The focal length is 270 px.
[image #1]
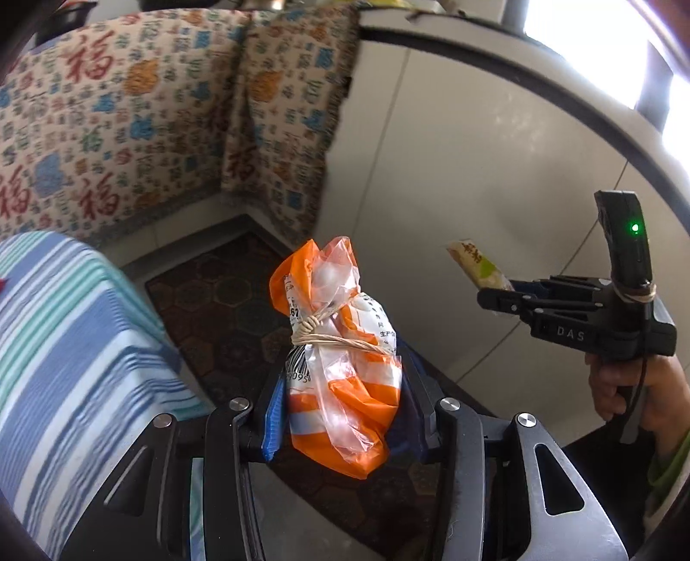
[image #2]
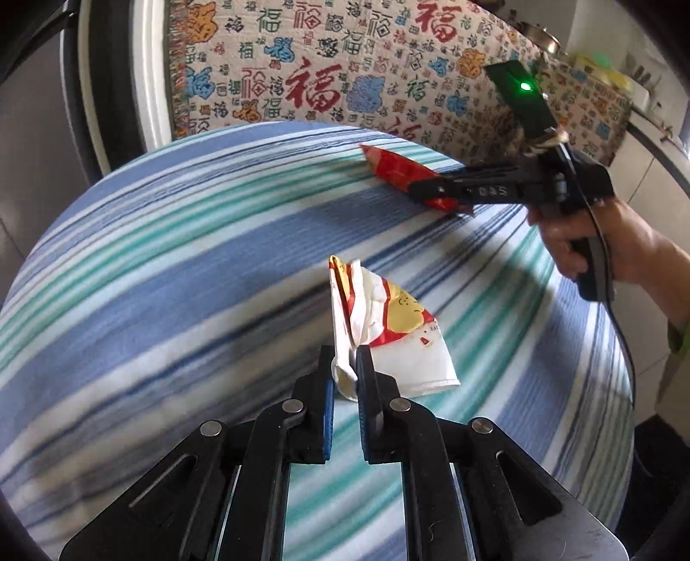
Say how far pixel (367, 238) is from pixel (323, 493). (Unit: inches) I'd say 7 inches.
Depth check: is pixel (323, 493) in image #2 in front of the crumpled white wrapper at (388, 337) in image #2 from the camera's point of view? yes
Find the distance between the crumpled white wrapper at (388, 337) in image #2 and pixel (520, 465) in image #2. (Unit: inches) Close to 4 inches.
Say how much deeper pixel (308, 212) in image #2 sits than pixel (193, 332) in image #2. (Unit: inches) Around 3 inches deeper.
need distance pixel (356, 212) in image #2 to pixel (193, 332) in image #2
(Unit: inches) They're about 6 inches apart.
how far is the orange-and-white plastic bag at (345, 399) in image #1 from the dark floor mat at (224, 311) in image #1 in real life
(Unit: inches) Around 28 inches.
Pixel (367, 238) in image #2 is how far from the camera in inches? Looks like 8 inches.
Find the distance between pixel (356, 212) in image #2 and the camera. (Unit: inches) Somewhere near 8 inches.
